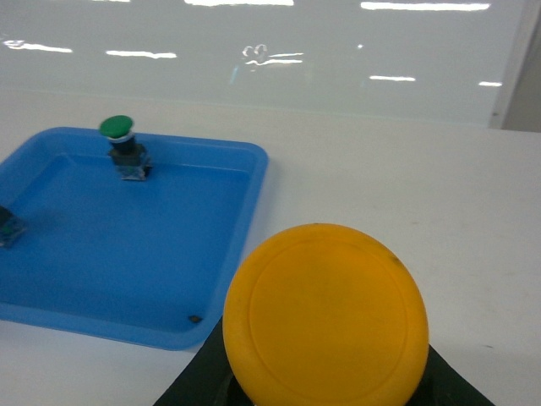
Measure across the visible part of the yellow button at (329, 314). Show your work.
True span ≈ 3.9 cm
Opposite edges: (223, 314), (426, 314)
Span in pixels = 426 - 223 = 203 px
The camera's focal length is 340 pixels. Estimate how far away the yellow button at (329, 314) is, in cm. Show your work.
Depth = focal length × true span / span in pixels = 340 × 3.9 / 203 = 6.5 cm
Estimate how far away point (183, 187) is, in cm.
41.8
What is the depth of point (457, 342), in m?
0.291
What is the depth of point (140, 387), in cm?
27.2
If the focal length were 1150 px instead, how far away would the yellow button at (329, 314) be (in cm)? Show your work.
Depth = focal length × true span / span in pixels = 1150 × 3.9 / 203 = 22.1 cm
